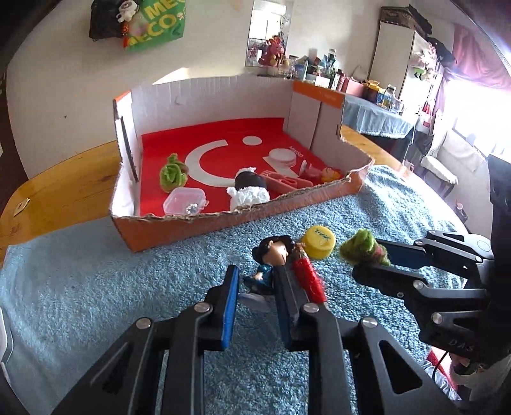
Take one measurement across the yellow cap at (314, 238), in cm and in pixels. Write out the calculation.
True size ≈ 2.9 cm
Edge pixels: (306, 230), (330, 253)
Size in the image = √((330 − 306)² + (253 − 230)²) = 33 px
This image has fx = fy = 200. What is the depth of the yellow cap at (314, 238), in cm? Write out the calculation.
Depth = focal length × true size / size in the image = 200 × 2.9 / 33 = 17.6 cm
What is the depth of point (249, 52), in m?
1.07
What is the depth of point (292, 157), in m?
0.26
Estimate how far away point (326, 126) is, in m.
0.26
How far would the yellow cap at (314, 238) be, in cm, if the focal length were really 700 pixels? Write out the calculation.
Depth = focal length × true size / size in the image = 700 × 2.9 / 33 = 61.5 cm
